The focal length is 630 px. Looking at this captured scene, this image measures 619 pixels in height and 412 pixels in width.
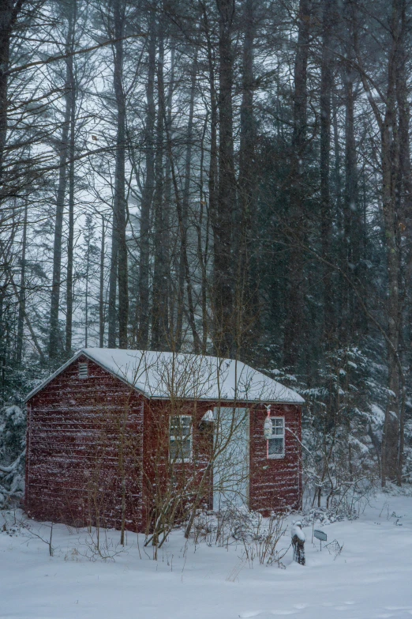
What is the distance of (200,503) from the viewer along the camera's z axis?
39.2 feet

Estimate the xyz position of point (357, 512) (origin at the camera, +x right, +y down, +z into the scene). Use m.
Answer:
(3.21, 4.30, 13.30)

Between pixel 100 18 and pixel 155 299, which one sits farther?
pixel 100 18

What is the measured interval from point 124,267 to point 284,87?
30.3 ft

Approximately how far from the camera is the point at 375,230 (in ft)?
83.7

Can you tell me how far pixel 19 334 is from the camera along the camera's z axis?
20.0 m

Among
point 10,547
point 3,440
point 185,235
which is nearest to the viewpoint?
point 10,547

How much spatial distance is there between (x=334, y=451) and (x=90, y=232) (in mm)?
19488

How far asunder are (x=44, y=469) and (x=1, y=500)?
2130 mm

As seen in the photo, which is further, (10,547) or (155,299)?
(155,299)

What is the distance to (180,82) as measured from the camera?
21766 mm

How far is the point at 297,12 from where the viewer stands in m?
18.6

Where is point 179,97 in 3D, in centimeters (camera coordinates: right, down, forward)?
(-112, -899, 2666)

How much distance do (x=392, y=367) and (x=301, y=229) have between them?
220 inches

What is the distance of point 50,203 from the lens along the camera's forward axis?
20.4 ft

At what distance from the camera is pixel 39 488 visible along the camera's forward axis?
46.0 ft

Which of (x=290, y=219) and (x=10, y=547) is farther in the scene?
(x=290, y=219)

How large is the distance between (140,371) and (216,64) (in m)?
13.4

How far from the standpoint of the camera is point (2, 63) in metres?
6.28

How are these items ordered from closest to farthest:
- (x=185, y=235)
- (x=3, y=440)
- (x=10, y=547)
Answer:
(x=10, y=547) < (x=3, y=440) < (x=185, y=235)

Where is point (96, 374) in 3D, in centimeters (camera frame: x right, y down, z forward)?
(-221, 131, 1268)

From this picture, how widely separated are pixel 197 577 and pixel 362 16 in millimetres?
17933

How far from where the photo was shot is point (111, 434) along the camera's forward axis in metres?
12.2
